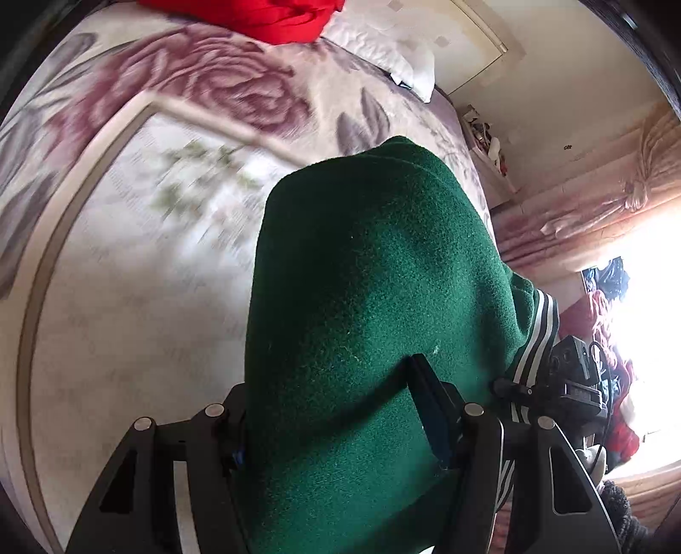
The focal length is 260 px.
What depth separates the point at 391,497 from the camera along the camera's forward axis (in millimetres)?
100

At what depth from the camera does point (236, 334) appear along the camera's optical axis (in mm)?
218

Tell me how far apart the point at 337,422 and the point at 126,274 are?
0.21 meters

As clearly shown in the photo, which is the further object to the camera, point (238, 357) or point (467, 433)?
point (238, 357)

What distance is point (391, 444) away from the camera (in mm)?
99

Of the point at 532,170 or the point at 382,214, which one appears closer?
the point at 382,214

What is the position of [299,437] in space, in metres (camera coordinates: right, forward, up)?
(-0.014, 0.076, -0.049)

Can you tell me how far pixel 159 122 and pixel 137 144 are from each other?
45mm

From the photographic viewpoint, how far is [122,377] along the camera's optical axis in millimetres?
147

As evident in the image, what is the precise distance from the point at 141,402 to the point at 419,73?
97.3cm

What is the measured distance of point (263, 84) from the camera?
1.039 ft

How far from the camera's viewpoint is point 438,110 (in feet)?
2.32

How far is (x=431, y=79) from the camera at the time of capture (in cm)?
61.5

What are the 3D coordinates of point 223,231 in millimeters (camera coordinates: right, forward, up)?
(-113, 232, 56)

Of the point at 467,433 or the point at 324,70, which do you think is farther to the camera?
the point at 324,70

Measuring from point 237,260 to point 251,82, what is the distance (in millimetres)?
315

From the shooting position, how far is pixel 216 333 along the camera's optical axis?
0.21 m

